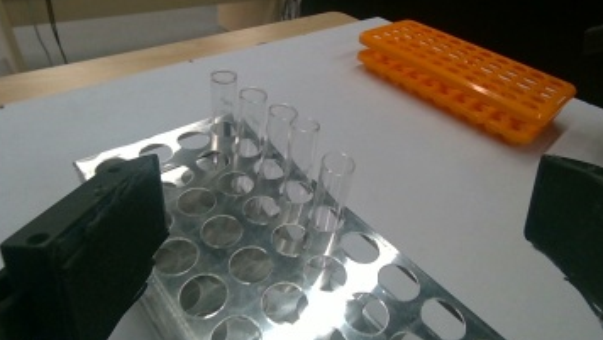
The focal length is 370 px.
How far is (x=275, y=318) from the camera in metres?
0.14

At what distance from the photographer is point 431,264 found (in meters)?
0.26

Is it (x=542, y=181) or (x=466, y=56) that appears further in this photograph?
(x=466, y=56)

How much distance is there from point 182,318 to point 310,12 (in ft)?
5.03

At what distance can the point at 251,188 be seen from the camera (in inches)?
7.75

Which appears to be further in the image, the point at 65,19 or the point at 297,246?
the point at 65,19

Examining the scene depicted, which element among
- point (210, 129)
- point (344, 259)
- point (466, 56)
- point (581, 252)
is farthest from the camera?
point (466, 56)

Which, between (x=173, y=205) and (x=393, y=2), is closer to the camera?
(x=173, y=205)

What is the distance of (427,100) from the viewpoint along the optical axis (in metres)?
0.45

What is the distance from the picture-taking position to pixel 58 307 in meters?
0.06

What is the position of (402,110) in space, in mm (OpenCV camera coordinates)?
(118, -69, 425)

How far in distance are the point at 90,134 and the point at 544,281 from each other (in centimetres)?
38.5

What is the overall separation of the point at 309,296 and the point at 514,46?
110.9cm

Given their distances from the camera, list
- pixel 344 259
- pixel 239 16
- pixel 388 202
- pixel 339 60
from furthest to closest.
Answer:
pixel 239 16
pixel 339 60
pixel 388 202
pixel 344 259

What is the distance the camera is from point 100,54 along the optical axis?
1.73m

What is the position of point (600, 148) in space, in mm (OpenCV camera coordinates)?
(345, -25, 415)

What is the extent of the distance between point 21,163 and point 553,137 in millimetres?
533

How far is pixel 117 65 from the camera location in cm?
46.5

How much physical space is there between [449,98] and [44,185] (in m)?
0.40

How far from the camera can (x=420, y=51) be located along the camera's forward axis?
449 millimetres

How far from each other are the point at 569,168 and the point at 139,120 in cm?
34.9

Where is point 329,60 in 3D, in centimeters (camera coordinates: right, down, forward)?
(3.9, -15.5, 51.1)

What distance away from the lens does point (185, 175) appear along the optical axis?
0.20 metres
